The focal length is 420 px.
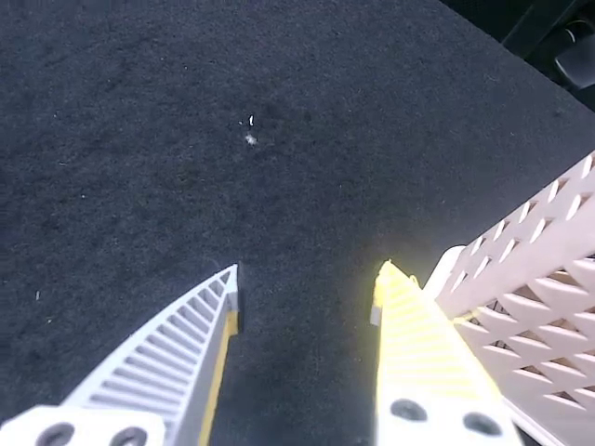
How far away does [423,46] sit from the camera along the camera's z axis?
1.094ft

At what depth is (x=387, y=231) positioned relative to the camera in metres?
0.23

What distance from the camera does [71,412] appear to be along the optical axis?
74 millimetres

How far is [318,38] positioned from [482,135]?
13.4 cm

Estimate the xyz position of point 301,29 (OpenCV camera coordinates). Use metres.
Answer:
(0.011, -0.133, 0.299)

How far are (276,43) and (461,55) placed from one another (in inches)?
6.32

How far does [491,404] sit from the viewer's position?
0.08m

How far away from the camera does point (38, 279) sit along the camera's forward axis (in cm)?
16.9

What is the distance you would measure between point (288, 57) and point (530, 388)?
0.748 feet

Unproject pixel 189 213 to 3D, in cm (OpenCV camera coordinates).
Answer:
(-4.7, -0.2, 20.3)

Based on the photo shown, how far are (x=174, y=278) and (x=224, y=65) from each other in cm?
14.1

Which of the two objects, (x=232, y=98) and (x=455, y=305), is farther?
(x=232, y=98)

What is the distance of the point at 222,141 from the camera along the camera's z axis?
230 mm

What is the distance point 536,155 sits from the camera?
0.31m

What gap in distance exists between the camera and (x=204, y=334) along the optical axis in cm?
10.3

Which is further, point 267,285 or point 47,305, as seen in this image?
point 267,285

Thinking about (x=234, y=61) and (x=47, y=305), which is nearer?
(x=47, y=305)

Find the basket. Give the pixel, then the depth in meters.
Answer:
[539, 280], 0.135 meters
